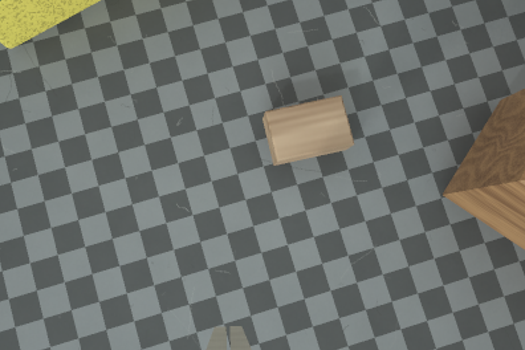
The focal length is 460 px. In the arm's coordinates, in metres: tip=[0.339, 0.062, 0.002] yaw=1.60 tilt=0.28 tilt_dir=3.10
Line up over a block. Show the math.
Block: at (308, 130)
Spot straight below the gripper: (224, 302)
Gap right in the image ~ 0.036 m
Gap up in the image ~ 0.070 m
Image right, in the arm's axes = (cos(yaw), sin(yaw)) = (cos(1.60), sin(1.60)) = (-0.029, 1.000)
Image up, in the arm's axes = (-sin(yaw), cos(yaw)) = (-1.000, -0.029)
Move = gap right * image right + gap up * image up = 0.036 * (-0.029, 1.000) + 0.070 * (-1.000, -0.029) = (-0.071, 0.034) m
New position = tip + move = (0.339, 0.062) + (-0.071, 0.034) = (0.268, 0.096) m
Length of the move = sqrt((-0.071)**2 + 0.034**2) = 0.079 m
Lined up before moving (within 0.02 m)? 0.079 >= 0.02, so no
